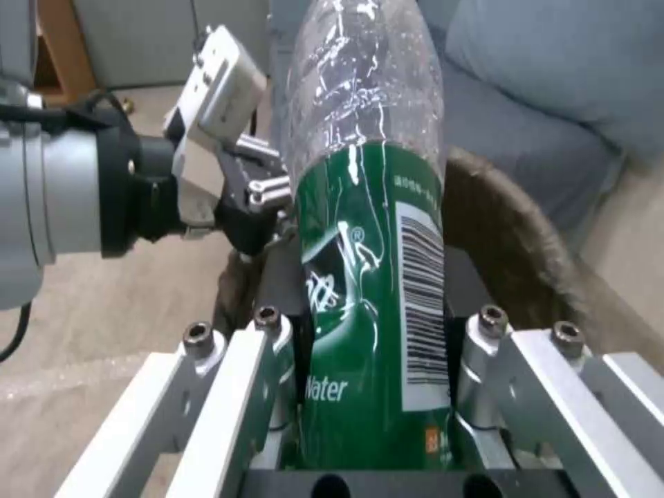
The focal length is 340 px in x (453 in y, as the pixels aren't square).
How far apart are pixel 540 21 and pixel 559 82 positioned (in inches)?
4.48

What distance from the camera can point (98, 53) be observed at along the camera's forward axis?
1.744 meters

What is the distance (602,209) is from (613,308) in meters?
0.185

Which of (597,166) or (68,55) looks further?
(68,55)

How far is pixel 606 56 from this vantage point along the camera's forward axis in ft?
2.089

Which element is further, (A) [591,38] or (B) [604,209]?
(B) [604,209]

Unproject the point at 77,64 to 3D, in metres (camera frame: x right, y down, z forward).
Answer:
(-1.247, -0.682, 1.640)

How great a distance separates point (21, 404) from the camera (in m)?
0.632

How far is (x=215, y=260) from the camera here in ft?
2.946

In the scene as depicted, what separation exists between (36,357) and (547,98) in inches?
46.51

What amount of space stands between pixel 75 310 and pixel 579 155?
115.1 cm

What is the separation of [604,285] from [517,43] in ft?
1.668

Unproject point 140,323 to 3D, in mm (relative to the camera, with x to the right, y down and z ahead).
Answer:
(-435, 126, 762)

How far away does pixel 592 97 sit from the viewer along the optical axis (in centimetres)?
67.6

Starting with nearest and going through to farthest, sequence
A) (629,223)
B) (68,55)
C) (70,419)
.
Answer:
(70,419) < (629,223) < (68,55)

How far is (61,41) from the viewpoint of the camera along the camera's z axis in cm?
152.0

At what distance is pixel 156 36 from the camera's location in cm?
175.0

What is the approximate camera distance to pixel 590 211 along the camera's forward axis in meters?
0.770

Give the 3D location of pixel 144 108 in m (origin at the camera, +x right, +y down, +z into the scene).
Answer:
(-0.934, -0.530, 1.674)

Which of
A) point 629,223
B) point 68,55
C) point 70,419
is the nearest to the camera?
point 70,419

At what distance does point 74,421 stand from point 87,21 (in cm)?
168.9

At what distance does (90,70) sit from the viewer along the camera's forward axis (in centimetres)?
175.3
